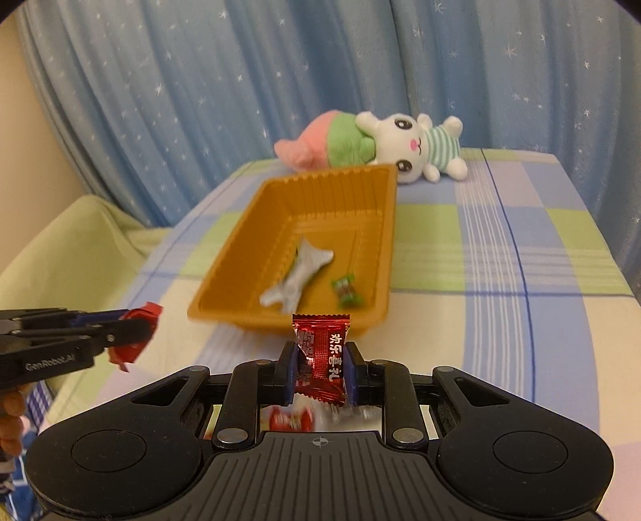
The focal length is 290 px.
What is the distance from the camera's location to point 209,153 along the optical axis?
34.85 inches

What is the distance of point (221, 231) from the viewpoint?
541 mm

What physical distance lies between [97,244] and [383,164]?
1256 millimetres

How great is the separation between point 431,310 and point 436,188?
9.91 inches

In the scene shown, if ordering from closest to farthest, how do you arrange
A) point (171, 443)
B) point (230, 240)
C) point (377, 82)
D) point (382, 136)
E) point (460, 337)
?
point (171, 443) → point (460, 337) → point (230, 240) → point (382, 136) → point (377, 82)

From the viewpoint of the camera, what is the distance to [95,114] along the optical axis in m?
0.857

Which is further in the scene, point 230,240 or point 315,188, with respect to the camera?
point 315,188

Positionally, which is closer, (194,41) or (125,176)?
(194,41)

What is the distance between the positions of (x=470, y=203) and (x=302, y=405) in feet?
1.206

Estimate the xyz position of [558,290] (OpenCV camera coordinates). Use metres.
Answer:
(0.269, 0.015, 0.259)

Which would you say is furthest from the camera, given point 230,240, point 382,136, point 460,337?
point 382,136

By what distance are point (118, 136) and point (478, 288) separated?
50.66 inches

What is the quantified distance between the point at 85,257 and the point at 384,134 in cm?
126.2

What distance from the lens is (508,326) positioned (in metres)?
0.258

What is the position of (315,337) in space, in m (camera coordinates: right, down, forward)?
(-0.002, 0.029, 0.143)

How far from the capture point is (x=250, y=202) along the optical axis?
0.432 m

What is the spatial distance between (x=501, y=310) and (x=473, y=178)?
28.9cm

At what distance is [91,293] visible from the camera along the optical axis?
3.412 feet

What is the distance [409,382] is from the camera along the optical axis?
0.081 m

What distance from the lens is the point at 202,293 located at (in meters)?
0.322

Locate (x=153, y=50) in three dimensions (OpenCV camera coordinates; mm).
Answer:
(-505, -689, 607)

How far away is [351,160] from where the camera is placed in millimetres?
473
